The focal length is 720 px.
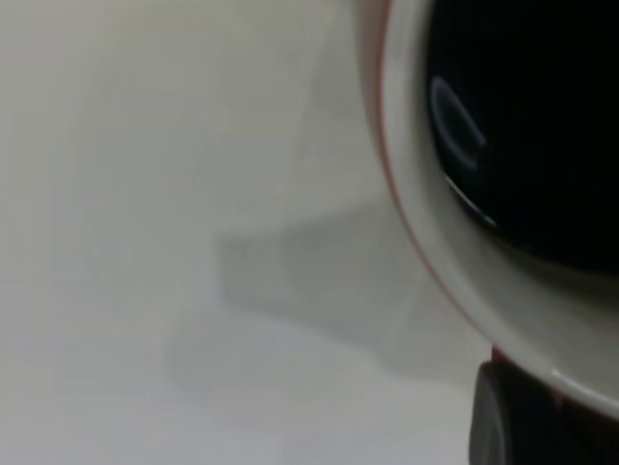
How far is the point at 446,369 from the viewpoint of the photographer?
0.21 metres

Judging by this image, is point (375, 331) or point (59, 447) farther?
point (59, 447)

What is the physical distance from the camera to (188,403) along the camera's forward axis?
228 mm

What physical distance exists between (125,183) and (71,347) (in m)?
0.06

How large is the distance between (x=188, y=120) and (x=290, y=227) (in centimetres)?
3.9

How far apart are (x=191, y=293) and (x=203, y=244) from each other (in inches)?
0.66

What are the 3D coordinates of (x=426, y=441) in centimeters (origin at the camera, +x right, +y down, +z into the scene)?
(3.5, 6.3, 21.6)

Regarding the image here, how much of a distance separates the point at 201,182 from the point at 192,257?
0.077 feet

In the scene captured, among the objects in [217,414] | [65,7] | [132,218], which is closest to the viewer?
[65,7]

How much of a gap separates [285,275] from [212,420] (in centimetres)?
5.9

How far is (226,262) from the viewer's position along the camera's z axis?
206 millimetres

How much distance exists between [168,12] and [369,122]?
0.06m

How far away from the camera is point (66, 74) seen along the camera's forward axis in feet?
0.64

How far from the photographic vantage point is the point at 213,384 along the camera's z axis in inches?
8.81

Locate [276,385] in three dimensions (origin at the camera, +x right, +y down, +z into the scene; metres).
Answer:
(-0.010, 0.047, 0.219)

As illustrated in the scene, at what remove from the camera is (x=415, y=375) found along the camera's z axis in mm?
208

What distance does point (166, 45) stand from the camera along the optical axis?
0.18 m

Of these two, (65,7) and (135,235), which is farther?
(135,235)

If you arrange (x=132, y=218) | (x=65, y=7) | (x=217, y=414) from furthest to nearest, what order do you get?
(x=217, y=414), (x=132, y=218), (x=65, y=7)

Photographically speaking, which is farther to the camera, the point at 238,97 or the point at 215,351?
the point at 215,351

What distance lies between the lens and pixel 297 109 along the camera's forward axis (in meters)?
0.18

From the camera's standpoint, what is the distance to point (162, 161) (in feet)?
0.65

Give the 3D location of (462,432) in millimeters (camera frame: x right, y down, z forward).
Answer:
(45, 59, 213)
